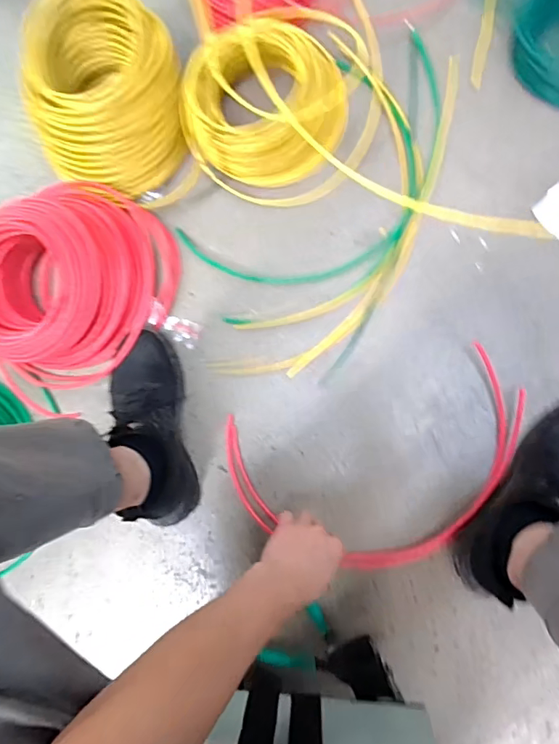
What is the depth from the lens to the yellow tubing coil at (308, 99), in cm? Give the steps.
Edges: (266, 18), (266, 188)
Real size parallel to the image plane ≈ 23.8 cm
Size in the image = 188 − 18 = 170 px
Focal length ≈ 480 px
Distance = focal length × real size ÷ size in the image = 480 × 23.8 ÷ 170 = 67.2 cm
